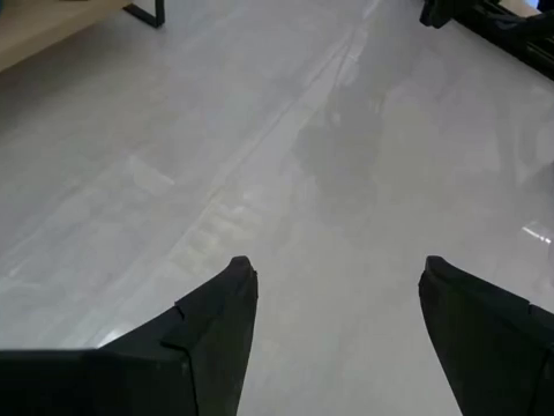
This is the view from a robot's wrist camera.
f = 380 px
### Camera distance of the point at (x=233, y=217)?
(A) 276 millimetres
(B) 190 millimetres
A

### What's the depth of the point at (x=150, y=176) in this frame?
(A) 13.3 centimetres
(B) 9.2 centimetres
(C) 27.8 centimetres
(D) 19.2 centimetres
C

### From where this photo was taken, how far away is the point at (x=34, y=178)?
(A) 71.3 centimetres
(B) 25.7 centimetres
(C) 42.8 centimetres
B

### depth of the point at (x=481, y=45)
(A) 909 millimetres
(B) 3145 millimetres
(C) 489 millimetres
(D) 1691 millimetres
C

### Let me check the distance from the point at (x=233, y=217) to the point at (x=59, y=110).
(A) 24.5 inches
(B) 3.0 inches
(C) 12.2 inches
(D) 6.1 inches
D

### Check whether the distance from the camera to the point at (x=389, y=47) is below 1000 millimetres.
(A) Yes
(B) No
A

